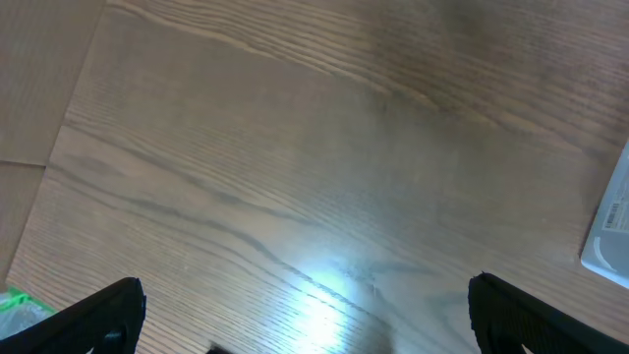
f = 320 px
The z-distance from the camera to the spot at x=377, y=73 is 40.0 cm.
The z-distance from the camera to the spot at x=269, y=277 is 41.2 cm.
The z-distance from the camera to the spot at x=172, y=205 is 44.4 cm.
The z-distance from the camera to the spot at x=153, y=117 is 45.7 cm.
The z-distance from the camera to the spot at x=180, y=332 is 43.2 cm.
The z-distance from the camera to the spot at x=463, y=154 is 37.6 cm.
